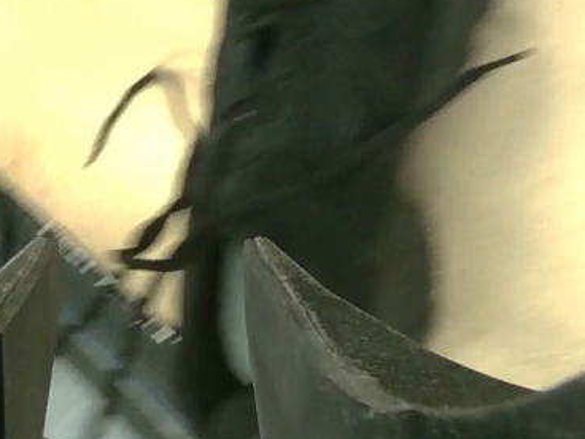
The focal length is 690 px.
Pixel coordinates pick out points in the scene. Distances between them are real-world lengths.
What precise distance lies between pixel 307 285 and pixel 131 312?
0.377 m

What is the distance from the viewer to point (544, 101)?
0.269 m

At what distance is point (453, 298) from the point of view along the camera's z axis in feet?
1.057

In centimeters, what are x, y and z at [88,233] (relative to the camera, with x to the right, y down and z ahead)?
(-14.5, 1.0, 47.5)

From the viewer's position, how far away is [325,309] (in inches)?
4.12

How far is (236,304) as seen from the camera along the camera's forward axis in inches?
11.51

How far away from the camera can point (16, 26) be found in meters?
0.443

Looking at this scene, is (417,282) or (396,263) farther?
(417,282)

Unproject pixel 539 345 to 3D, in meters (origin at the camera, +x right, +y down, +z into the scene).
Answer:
(0.097, 0.050, 0.306)

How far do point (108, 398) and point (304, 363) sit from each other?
0.467m

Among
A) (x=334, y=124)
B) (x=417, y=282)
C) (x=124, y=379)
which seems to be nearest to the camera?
(x=334, y=124)

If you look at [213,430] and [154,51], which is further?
[154,51]

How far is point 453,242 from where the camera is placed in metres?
0.312

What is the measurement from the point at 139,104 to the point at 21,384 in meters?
0.316

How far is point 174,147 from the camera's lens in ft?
1.290

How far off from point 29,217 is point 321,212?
1.139 feet

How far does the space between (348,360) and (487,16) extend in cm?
20.7

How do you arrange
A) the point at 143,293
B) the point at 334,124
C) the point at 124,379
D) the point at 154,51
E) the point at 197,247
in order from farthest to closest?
the point at 124,379 → the point at 143,293 → the point at 154,51 → the point at 197,247 → the point at 334,124

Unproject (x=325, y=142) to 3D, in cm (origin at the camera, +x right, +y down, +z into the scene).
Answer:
(1.0, -2.5, 23.1)

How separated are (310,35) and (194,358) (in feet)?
0.446

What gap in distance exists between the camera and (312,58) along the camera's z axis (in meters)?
0.227

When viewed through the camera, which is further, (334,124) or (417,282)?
(417,282)

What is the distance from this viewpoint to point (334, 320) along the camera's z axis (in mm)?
100
